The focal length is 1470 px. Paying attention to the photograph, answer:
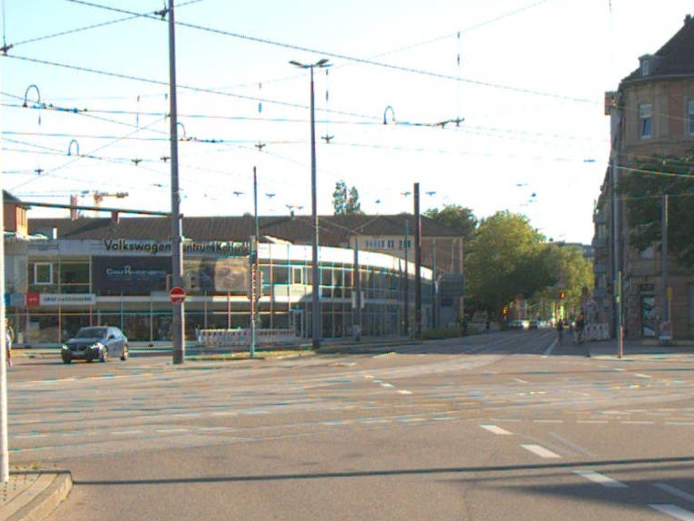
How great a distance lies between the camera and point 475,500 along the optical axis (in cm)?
1381

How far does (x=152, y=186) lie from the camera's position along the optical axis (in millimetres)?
51005

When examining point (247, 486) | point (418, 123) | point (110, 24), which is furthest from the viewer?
point (418, 123)

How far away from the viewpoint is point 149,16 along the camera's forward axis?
1998cm

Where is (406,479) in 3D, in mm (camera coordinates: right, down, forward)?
(619, 2180, 15372)

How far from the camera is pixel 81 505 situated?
41.5 ft

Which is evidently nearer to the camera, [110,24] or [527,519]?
[527,519]

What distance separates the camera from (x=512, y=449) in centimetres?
1895

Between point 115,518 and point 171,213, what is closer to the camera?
point 115,518

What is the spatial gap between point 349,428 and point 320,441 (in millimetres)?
2217

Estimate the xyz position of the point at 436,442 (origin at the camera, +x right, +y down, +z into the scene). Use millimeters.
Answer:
(1177, 2287, 19427)

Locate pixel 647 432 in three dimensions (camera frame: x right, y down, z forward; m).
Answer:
(4.32, 2.36, 21.44)

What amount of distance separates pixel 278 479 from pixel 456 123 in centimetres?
1729

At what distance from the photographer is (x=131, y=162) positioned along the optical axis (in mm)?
37338

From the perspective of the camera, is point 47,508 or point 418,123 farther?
point 418,123

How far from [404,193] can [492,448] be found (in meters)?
30.7

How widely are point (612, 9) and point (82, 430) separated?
13.9 meters

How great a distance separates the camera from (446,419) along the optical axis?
76.1 ft

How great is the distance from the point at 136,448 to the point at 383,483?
4.49m

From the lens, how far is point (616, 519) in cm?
1262

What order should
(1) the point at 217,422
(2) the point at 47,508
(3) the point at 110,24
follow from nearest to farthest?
(2) the point at 47,508 < (3) the point at 110,24 < (1) the point at 217,422

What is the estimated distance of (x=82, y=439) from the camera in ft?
64.9

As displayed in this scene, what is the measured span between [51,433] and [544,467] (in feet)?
24.4
